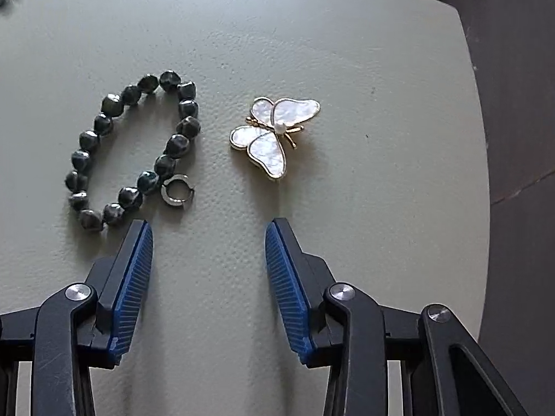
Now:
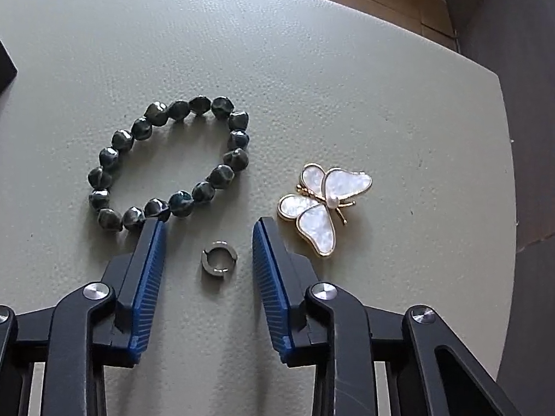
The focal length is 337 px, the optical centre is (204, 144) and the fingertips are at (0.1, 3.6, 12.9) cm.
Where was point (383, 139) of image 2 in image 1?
[334, 72]
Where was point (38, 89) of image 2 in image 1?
[13, 69]
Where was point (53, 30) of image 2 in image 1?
[24, 16]
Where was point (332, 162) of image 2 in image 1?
[281, 94]
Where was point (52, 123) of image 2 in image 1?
[28, 98]
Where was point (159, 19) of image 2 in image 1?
out of view
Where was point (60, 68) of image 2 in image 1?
[32, 48]
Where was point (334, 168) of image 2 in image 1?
[282, 99]
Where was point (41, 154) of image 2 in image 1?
[19, 128]
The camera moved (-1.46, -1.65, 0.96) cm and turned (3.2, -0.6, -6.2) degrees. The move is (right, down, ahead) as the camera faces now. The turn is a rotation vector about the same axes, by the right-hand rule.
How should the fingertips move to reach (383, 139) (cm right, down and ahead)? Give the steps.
Same point in image 1: (334, 72)
Lens distortion: too large to triangulate
Depth by eye ≈ 14.6 cm
Right of the camera ≈ 8.6 cm
Down from the camera ≈ -0.2 cm
From the fingertips = (right, down, depth) − fingertips = (8.6, -0.2, 14.6) − (0.1, 3.6, 12.9) = (8.5, -3.8, 1.7) cm
Between the fingers? no
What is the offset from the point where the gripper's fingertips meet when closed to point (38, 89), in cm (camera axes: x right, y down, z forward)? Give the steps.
Same point in image 1: (13, 69)
Lens distortion: too large to triangulate
Depth by eye ≈ 16.2 cm
Right of the camera ≈ -8.9 cm
Down from the camera ≈ -2.9 cm
From the fingertips = (right, down, depth) − fingertips = (-8.9, -2.9, 16.2) − (0.1, 3.6, 12.9) = (-9.0, -6.5, 3.3) cm
Between the fingers? no
